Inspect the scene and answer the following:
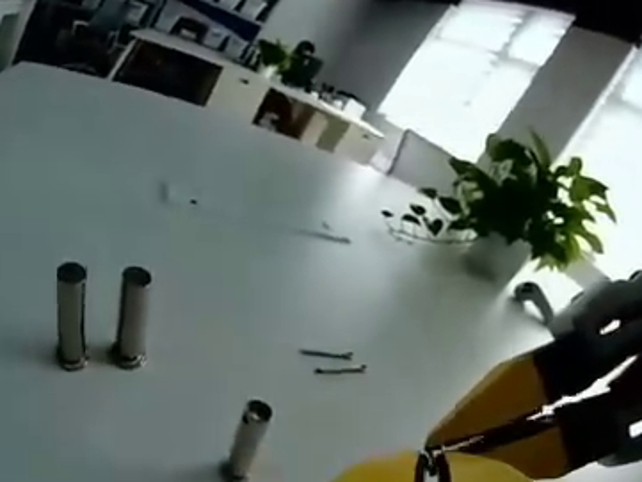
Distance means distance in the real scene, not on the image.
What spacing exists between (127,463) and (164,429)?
0.036 m

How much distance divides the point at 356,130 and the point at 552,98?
1.701 m

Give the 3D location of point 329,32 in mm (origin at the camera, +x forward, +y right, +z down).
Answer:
(5036, -56, -3090)

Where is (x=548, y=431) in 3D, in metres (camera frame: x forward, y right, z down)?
(0.099, 0.075, 0.065)

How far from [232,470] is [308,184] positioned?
0.635 m

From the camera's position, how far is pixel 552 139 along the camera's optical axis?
2.351 meters

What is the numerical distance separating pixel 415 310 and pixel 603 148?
2.569 metres

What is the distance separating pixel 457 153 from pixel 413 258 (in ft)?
9.652

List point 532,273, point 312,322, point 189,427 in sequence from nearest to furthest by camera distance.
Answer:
point 189,427
point 312,322
point 532,273

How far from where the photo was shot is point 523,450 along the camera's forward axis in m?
0.099

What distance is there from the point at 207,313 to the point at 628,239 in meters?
2.587

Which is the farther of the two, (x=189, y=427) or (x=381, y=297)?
(x=381, y=297)

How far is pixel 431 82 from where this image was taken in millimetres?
3815

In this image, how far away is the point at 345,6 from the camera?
488.8 cm

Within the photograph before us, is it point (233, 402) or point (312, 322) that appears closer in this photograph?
point (233, 402)

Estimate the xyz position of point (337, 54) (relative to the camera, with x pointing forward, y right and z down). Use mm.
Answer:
(5246, 86, -2824)

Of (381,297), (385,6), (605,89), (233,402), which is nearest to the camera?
(233,402)

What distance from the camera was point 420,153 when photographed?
5.663ft

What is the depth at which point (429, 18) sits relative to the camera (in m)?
4.122

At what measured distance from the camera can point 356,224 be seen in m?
0.693

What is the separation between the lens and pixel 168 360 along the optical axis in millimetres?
244

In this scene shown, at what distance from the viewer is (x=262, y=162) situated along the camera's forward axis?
757 millimetres

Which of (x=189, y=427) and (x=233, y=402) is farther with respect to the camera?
(x=233, y=402)
